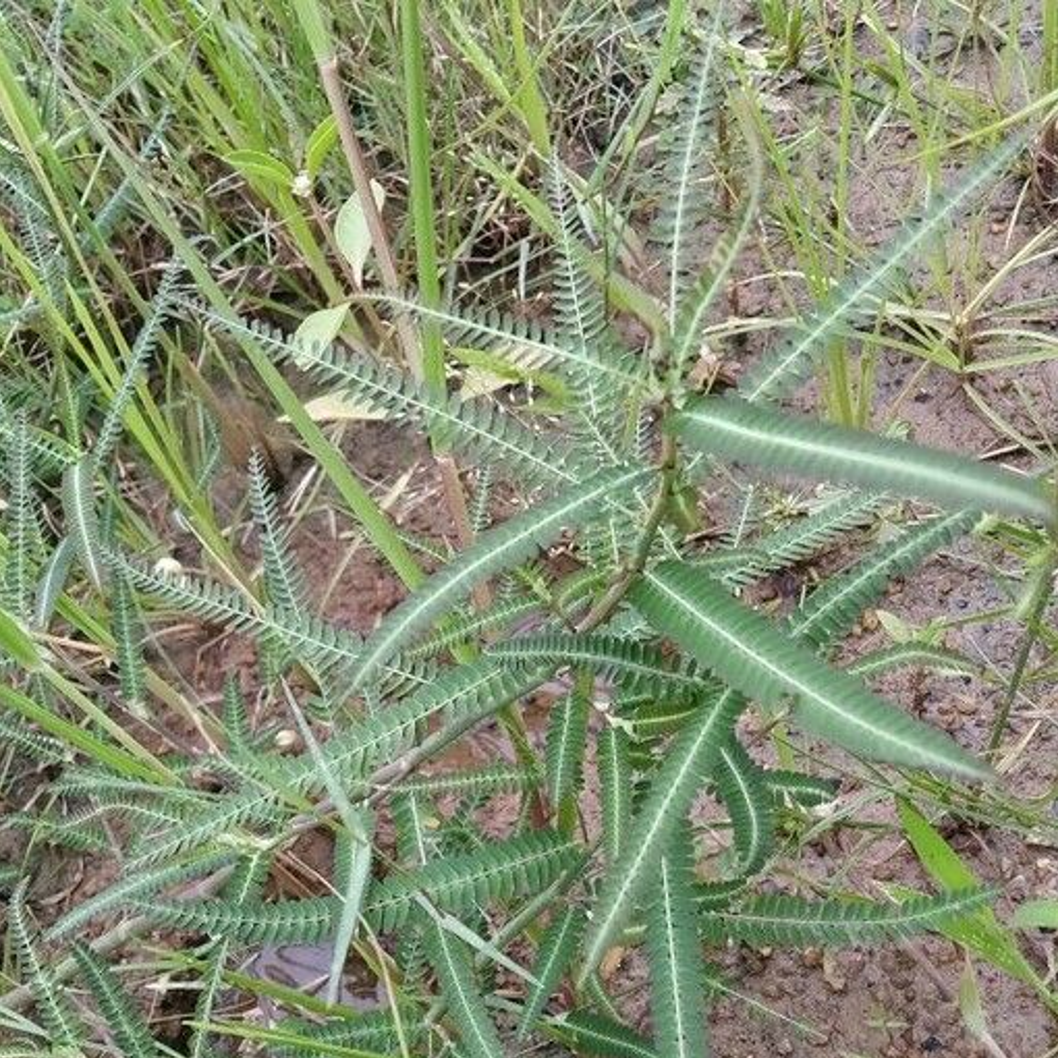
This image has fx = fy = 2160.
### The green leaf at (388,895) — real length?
0.139m

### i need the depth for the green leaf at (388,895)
0.576m

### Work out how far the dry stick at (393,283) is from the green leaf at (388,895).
0.172m

